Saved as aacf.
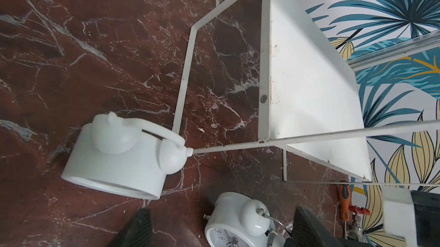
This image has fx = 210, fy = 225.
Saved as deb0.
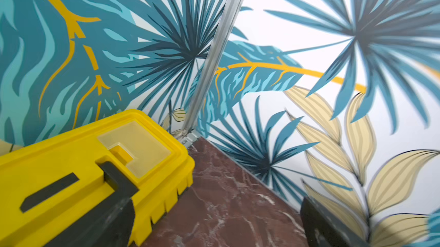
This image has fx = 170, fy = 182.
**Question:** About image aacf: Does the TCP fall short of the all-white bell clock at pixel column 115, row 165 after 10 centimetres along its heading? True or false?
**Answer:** false

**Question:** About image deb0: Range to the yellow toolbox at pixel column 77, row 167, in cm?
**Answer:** 21.1

